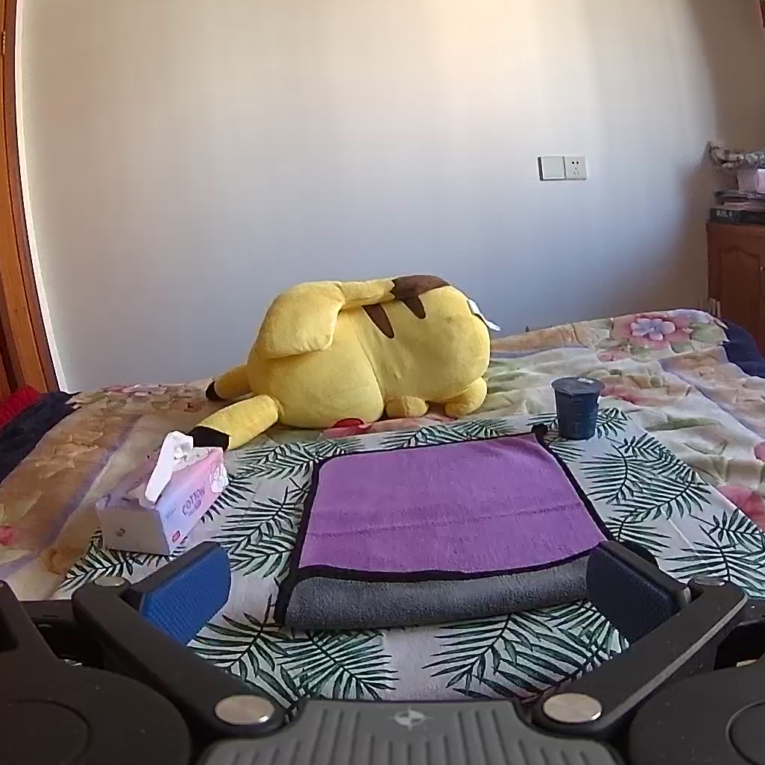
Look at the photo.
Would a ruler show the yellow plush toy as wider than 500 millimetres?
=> No
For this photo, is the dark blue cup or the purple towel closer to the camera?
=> Pretty sure it's the purple towel.
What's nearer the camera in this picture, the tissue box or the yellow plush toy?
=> The tissue box sits closer.
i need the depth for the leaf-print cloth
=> 549 millimetres or so.
